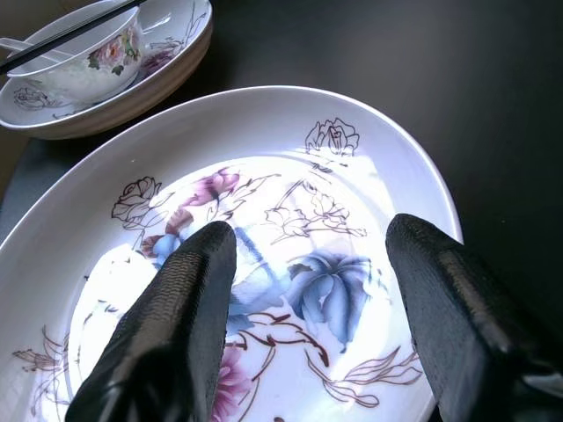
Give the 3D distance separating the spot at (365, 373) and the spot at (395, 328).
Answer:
~1.8 cm
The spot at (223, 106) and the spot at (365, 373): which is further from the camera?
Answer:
the spot at (223, 106)
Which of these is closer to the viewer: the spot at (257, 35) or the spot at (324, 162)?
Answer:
the spot at (324, 162)
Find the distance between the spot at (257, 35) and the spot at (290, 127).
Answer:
~16.5 cm
